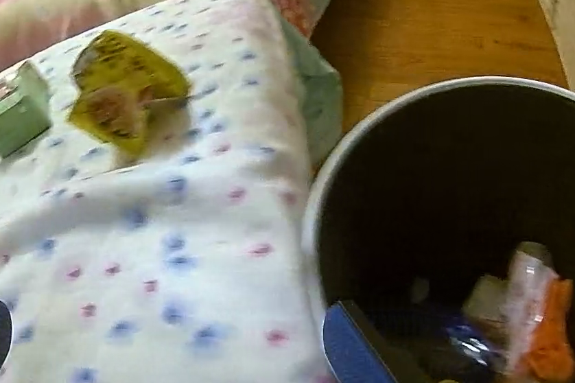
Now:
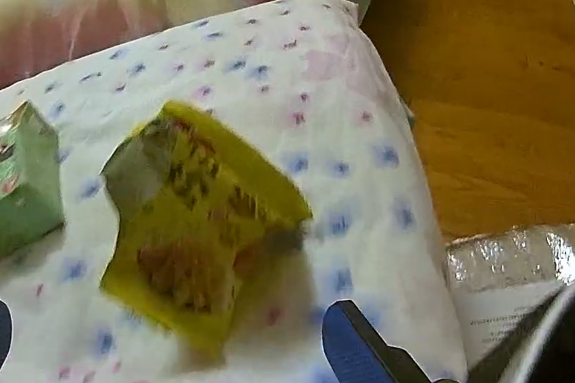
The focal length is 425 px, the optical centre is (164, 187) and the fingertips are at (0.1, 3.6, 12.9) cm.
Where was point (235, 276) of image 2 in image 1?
[142, 114]
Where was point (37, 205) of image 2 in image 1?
[34, 112]
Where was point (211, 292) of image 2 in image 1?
[131, 126]
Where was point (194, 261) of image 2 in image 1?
[118, 103]
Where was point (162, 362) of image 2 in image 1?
[104, 169]
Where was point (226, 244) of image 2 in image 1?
[137, 94]
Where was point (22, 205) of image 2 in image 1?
[24, 112]
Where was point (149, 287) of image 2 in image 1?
[94, 119]
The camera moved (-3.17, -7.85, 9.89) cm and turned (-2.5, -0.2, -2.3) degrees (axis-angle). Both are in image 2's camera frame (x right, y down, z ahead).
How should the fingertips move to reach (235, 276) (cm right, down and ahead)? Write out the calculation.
Same point in image 1: (142, 114)
Lens distortion: small
With the camera's turn undone = (142, 114) rotated by (2.5, 0.2, 2.3) degrees = (147, 94)
Disparity in y = 94 − 276 = -182 px
Pixels from centre = 94 − 187 = -93 px
Depth = (focal length × move down − pixels from centre × move ahead) ÷ disparity = (425 × (-7.85) − (-93) × 9.89) ÷ (-182) = (-3336.25 − (-919.77)) ÷ (-182) = -2416.48 ÷ (-182) = 13.3 cm
Right of the camera = (x − centre x) × depth ÷ focal length = (235 − 164) × 13.3 ÷ 425 = 2.2 cm
Down from the camera = (y − centre y) × depth ÷ focal length = (276 − 187) × 13.3 ÷ 425 = 2.8 cm
From the fingertips = (right, down, depth) − fingertips = (2.2, 2.8, 13.3) − (0.1, 3.6, 12.9) = (2.1, -0.8, 0.4) cm
Is that point where the fingertips would close? maybe
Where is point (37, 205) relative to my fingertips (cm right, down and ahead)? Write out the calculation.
Same point in image 1: (34, 112)
Lens distortion: small
With the camera's turn undone = (34, 112) rotated by (2.5, 0.2, 2.3) degrees = (38, 88)
Disparity in y = 88 − 205 = -117 px
Pixels from centre = 88 − 187 = -99 px
Depth = (focal length × move down − pixels from centre × move ahead) ÷ disparity = (425 × (-7.85) − (-99) × 9.89) ÷ (-117) = (-3336.25 − (-979.11)) ÷ (-117) = -2357.14 ÷ (-117) = 20.1 cm
Right of the camera ≈ -6.2 cm
Down from the camera ≈ 0.9 cm
From the fingertips = (right, down, depth) − fingertips = (-6.2, 0.9, 20.1) − (0.1, 3.6, 12.9) = (-6.3, -2.7, 7.2) cm
Is that point where the fingertips would close? no
